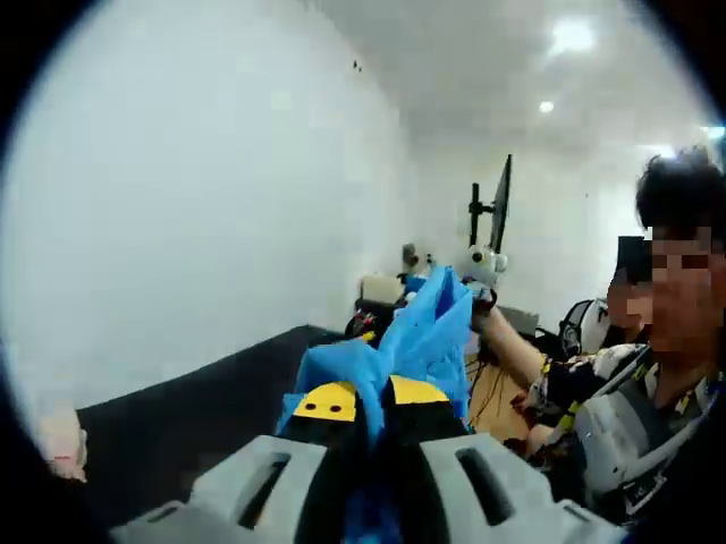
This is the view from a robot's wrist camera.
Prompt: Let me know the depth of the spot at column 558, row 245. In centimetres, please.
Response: 187.3 cm, roughly.

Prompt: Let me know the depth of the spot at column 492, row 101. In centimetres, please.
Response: 161.3 cm, roughly.

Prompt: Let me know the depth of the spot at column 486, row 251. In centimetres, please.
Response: 41.5 cm, roughly.

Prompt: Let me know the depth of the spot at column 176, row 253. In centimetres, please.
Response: 47.3 cm, roughly.

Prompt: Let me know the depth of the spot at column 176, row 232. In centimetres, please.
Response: 46.4 cm, roughly.

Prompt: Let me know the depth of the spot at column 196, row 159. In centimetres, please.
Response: 47.1 cm, roughly.

